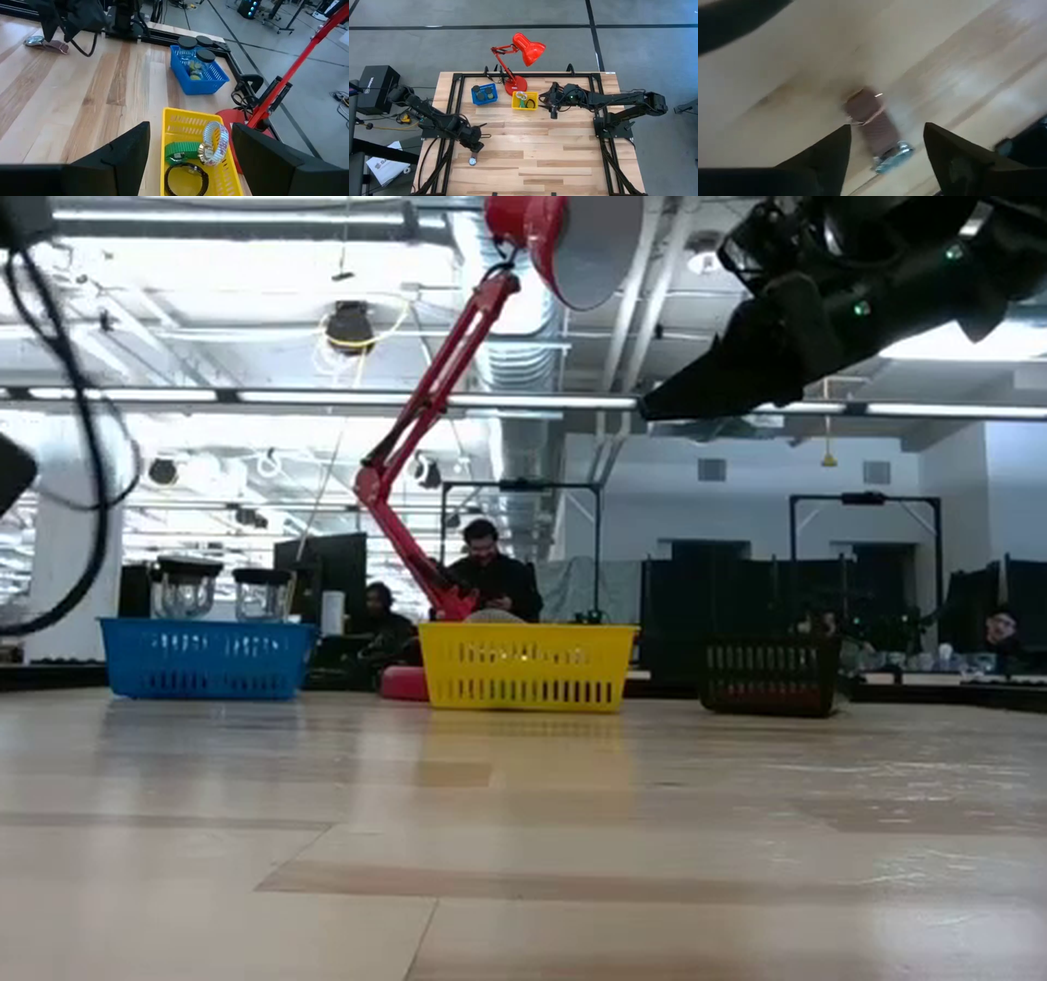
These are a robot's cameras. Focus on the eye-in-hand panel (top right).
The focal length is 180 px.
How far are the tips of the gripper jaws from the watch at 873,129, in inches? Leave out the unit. 0.6
